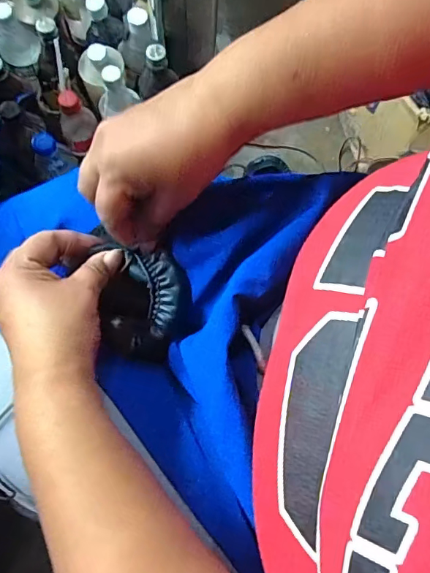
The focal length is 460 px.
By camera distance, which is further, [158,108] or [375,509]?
[158,108]

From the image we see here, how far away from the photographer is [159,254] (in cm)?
34.8

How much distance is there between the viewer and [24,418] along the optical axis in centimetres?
25.6

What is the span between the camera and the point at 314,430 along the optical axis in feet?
0.68

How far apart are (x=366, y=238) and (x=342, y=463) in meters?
0.12

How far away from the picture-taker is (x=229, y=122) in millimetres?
281

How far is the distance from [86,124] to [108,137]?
50.8 centimetres

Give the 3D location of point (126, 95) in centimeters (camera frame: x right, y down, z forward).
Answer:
(-14.0, -29.9, 73.3)

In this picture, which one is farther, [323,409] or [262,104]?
[262,104]

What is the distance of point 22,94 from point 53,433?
705 mm

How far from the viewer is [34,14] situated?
77.4cm

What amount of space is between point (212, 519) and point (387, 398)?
187 mm

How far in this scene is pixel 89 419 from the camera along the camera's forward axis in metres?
0.25

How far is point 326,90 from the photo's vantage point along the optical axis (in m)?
0.28

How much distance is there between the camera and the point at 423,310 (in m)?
0.16

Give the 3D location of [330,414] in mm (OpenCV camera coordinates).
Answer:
(52, 58, 203)

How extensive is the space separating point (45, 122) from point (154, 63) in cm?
19.9

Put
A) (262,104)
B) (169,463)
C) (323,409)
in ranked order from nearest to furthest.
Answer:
(323,409)
(262,104)
(169,463)

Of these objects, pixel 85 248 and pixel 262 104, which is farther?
pixel 85 248

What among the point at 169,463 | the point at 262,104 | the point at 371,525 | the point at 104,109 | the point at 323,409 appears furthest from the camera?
the point at 104,109

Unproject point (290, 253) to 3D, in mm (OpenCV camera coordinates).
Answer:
(53, -22, 321)

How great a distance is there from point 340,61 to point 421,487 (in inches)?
8.96

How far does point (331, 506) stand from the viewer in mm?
157
